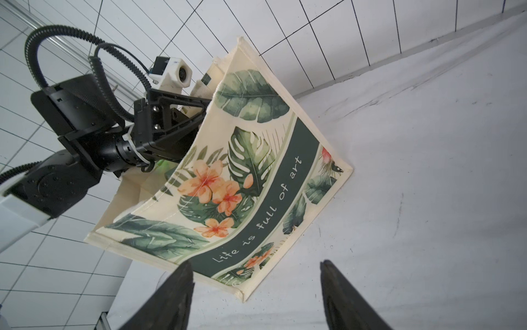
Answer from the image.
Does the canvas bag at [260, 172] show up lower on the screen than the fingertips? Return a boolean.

False

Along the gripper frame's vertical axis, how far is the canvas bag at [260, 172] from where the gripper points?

0.026 metres down

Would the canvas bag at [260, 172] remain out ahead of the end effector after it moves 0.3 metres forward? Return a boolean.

False

